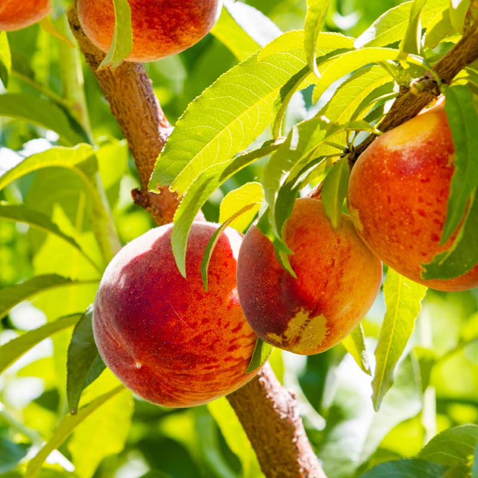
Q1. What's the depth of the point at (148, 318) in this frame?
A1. Somewhere near 47 centimetres.

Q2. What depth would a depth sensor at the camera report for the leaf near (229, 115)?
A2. About 45 centimetres from the camera.

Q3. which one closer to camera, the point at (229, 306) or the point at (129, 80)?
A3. The nearer one is the point at (229, 306).

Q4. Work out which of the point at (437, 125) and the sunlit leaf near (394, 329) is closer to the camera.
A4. Looks like the point at (437, 125).

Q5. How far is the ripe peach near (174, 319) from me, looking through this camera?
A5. I'd say 47 centimetres.

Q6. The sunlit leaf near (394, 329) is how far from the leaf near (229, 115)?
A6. That's roughly 12 centimetres.

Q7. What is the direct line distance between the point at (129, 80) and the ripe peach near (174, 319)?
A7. It's about 15 centimetres.

